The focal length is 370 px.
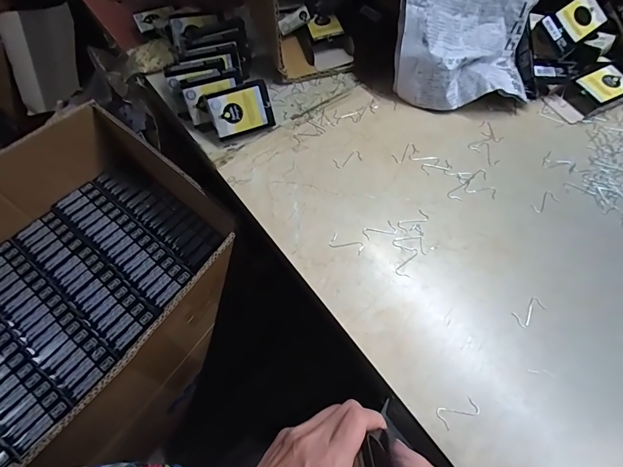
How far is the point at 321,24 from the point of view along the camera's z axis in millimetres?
534

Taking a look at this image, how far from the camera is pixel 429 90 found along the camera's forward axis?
1.547ft

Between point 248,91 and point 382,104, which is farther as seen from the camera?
point 382,104

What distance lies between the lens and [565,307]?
36.5cm

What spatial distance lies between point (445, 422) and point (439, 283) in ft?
0.41

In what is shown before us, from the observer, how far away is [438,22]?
443 millimetres

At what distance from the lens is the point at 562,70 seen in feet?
1.59

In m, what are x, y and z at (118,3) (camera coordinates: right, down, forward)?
(-0.317, -0.378, 0.614)

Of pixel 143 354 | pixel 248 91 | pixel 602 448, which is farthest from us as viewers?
pixel 248 91

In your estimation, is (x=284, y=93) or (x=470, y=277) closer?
(x=470, y=277)

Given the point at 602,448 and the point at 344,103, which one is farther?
the point at 344,103

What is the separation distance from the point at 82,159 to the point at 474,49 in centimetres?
60.0

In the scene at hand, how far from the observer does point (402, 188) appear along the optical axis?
43.2 cm

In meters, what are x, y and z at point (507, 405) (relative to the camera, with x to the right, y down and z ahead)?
(0.170, 0.148, 0.323)

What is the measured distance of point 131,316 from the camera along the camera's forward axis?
0.53 metres

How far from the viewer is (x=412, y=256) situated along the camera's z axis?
0.39m

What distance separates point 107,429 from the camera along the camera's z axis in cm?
43.0

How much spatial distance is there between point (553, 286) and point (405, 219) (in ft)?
0.52

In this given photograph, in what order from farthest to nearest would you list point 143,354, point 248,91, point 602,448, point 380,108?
point 380,108 → point 248,91 → point 143,354 → point 602,448

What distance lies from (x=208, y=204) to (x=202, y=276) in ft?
0.61

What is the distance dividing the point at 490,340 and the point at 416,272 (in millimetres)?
90

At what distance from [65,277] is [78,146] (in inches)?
8.00

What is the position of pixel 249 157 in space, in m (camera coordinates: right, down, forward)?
(-0.075, -0.092, 0.454)
